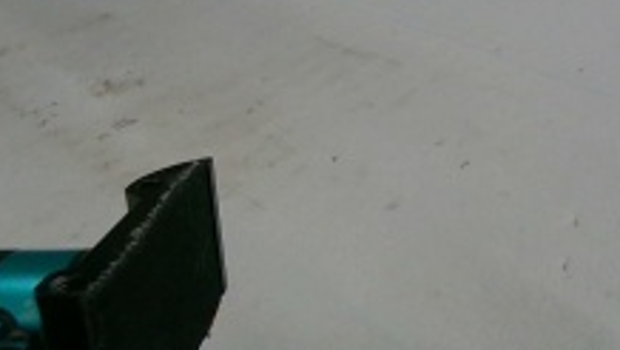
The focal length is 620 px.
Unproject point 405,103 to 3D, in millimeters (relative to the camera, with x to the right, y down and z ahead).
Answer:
(38, -28, 239)

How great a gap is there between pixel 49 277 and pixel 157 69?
0.705ft

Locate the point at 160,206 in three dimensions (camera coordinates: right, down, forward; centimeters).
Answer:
(-1.9, 0.4, 8.4)

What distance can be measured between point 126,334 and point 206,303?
0.025 metres

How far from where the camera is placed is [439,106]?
23.6 cm

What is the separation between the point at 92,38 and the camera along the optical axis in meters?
0.305

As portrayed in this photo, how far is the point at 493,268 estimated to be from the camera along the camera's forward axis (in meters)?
0.168

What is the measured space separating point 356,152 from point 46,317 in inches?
6.18

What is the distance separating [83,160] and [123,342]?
0.165m

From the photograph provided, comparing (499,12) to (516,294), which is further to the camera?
(499,12)

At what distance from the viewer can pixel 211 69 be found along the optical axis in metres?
0.272

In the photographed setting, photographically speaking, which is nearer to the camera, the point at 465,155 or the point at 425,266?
the point at 425,266

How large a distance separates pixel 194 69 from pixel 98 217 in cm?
9.4

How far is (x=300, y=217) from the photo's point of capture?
0.631 ft

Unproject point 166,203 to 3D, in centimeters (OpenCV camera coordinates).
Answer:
(-1.9, 0.4, 8.5)

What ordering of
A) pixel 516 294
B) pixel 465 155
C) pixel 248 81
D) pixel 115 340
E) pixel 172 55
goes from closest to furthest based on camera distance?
pixel 115 340, pixel 516 294, pixel 465 155, pixel 248 81, pixel 172 55

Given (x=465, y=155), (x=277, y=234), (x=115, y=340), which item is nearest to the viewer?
(x=115, y=340)

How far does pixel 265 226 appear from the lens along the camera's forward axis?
7.50 inches

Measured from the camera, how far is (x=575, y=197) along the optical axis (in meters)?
0.188

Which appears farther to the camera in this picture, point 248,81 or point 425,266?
point 248,81

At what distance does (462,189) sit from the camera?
19.6cm

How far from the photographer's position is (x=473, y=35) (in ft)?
0.931

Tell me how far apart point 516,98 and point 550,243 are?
8.2 centimetres
